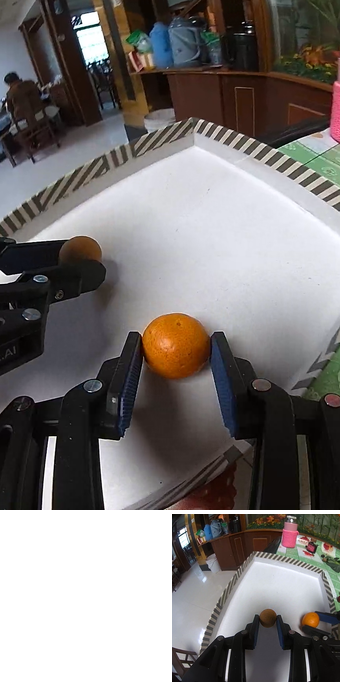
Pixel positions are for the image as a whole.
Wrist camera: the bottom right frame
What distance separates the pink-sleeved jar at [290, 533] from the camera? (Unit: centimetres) Around 28.2 cm.
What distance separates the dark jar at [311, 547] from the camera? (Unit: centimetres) Around 32.1 cm.
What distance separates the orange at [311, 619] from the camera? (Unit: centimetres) Around 11.9 cm.
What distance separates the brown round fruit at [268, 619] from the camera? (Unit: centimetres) Around 10.7 cm.
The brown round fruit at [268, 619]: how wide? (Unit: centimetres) Around 2.5 cm.
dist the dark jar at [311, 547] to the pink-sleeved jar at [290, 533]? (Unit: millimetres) Around 145 mm.
